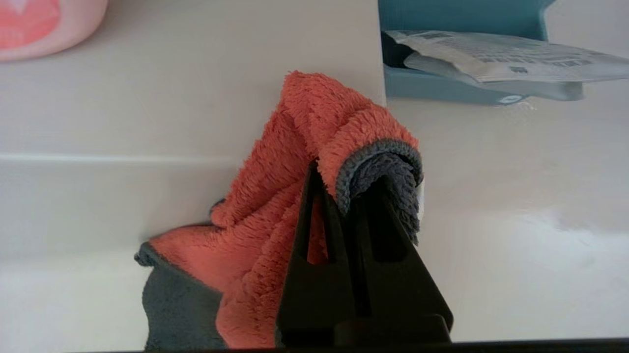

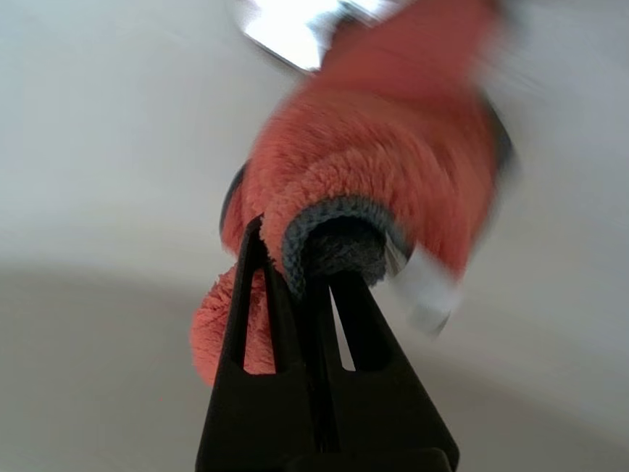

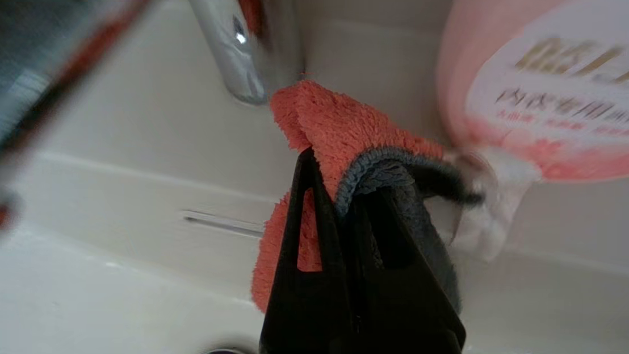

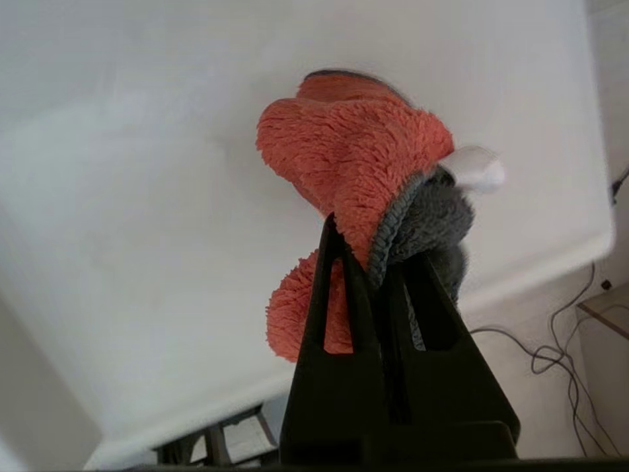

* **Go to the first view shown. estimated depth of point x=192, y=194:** 5in
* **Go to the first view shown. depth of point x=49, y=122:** 4in
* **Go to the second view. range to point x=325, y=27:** 8in
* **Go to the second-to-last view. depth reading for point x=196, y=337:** 11in
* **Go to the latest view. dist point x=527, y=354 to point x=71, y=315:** 50in
